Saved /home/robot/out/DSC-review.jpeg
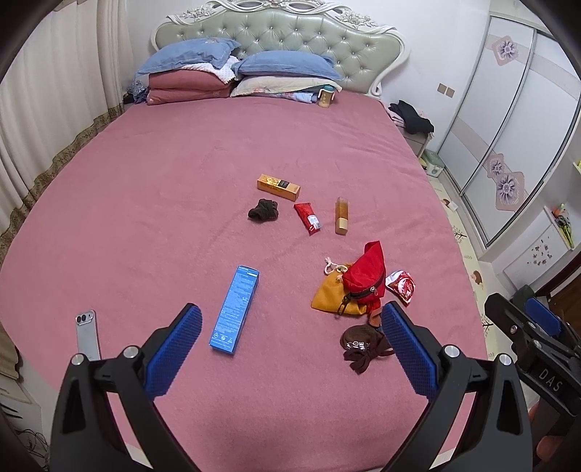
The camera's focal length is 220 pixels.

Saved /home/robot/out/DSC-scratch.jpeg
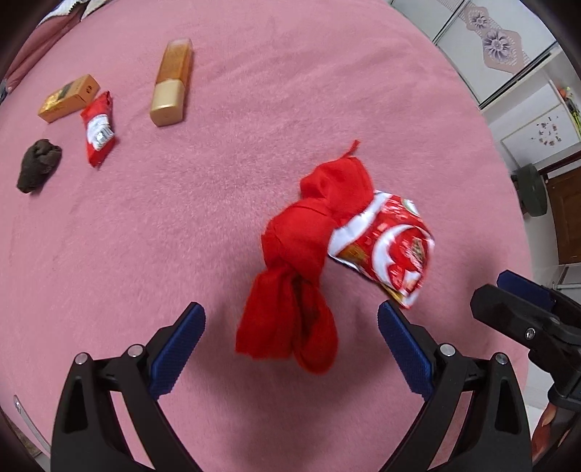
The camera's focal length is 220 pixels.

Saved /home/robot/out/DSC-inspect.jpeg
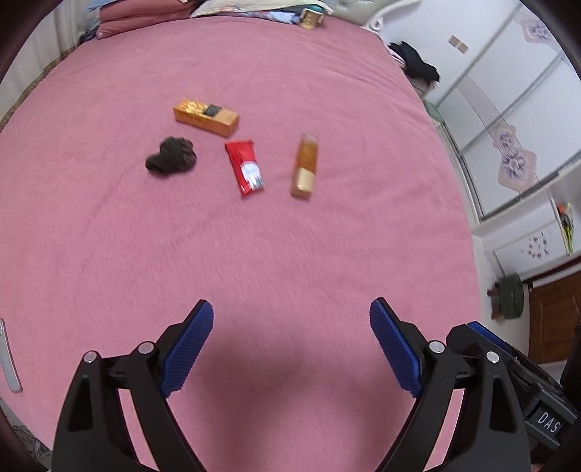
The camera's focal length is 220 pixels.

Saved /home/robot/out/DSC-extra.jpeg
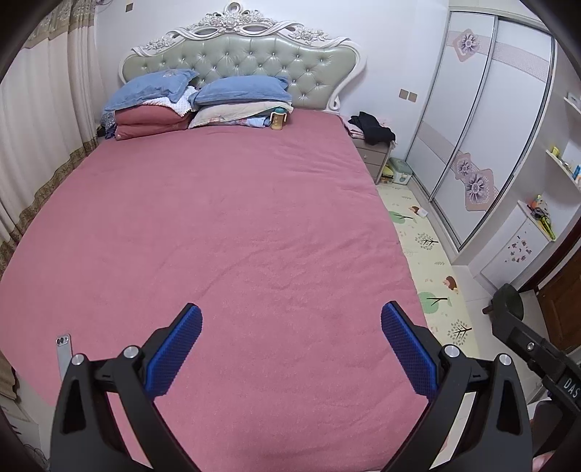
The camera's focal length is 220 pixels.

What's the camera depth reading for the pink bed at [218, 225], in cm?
71.4 cm
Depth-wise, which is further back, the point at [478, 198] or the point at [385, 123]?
the point at [385, 123]
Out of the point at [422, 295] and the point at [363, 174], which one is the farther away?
the point at [422, 295]
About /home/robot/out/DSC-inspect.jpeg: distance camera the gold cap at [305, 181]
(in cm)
33.3 cm
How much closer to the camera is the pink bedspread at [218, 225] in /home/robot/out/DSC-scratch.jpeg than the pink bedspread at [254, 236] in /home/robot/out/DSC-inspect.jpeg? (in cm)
15.0 cm
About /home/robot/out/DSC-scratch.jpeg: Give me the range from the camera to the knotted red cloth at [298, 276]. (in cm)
12.1 cm
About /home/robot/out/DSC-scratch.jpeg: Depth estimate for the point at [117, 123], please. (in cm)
15.6 cm
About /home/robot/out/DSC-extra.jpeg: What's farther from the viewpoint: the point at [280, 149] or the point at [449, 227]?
the point at [449, 227]
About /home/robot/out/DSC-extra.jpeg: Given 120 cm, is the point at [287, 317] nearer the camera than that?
yes
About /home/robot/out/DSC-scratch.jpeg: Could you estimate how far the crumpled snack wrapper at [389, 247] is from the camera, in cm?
13.7 cm
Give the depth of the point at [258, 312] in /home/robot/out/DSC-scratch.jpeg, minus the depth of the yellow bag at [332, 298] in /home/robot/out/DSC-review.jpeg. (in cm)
-34.0 cm
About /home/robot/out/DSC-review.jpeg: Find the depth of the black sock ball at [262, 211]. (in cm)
56.3 cm
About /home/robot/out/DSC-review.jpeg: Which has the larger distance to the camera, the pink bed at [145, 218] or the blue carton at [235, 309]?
the pink bed
